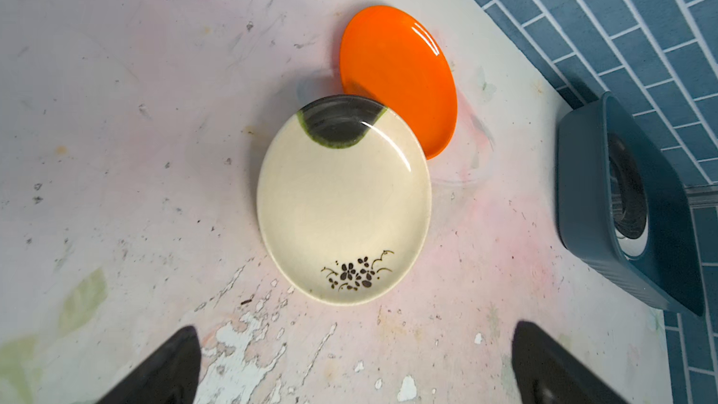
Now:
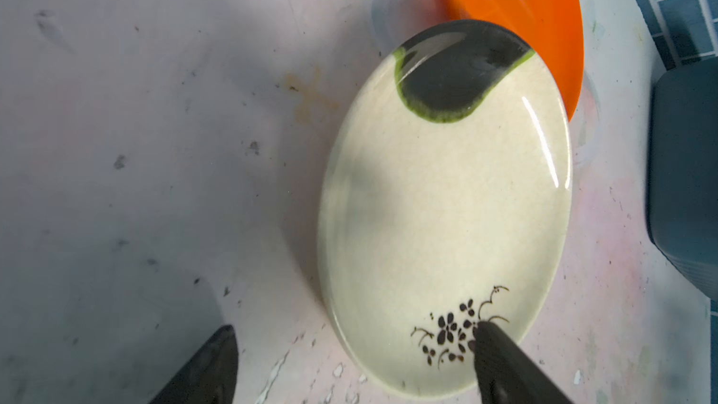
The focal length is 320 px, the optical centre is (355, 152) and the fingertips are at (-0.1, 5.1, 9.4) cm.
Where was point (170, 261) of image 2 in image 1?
[186, 210]
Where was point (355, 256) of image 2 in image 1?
[283, 218]
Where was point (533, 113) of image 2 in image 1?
[397, 143]
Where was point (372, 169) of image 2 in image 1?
[291, 172]
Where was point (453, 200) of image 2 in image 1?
[349, 194]
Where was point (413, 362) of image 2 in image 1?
[321, 284]
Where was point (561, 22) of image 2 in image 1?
[439, 88]
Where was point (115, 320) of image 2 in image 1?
[162, 233]
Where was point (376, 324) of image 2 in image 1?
[296, 259]
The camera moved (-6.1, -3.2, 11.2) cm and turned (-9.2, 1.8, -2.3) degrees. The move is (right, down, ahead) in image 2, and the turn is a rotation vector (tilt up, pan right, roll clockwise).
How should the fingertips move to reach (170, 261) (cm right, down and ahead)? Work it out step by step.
Match in image 1: (186, 210)
Lens distortion: small
With the camera's turn undone = (186, 210) rotated by (9.2, -1.8, 2.3) degrees = (174, 152)
Disparity in y = 152 - 261 = -109 px
Pixels from centre = 152 - 152 = 0 px
Depth = (focal length * move down - pixels from centre * move ahead) / disparity = (320 * (-3.2) - 0 * 11.2) / (-109) = (-1024 - 0) / (-109) = -1024 / (-109) = 9.4 cm
Right of the camera: about -5.4 cm
Down from the camera: about 3.0 cm
Offset = (right, down, depth) - fingertips = (-5.4, 3.0, 9.4) - (-0.1, 5.1, 9.4) = (-5.3, -2.1, 0.0) cm
Is that point where the fingertips would close? no
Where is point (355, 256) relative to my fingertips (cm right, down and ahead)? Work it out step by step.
Match in image 1: (283, 218)
Lens distortion: small
With the camera's turn undone = (283, 218) rotated by (9.2, -1.8, 2.3) degrees = (272, 163)
Disparity in y = 163 - 256 = -93 px
Pixels from centre = 163 - 152 = 11 px
Depth = (focal length * move down - pixels from centre * move ahead) / disparity = (320 * (-3.2) - 11 * 11.2) / (-93) = (-1024 - 123.2) / (-93) = -1147.2 / (-93) = 12.3 cm
Right of the camera: about 0.0 cm
Down from the camera: about 3.7 cm
Offset = (right, down, depth) - fingertips = (0.0, 3.7, 12.3) - (-0.1, 5.1, 9.4) = (0.1, -1.4, 2.9) cm
Is that point where the fingertips would close? no
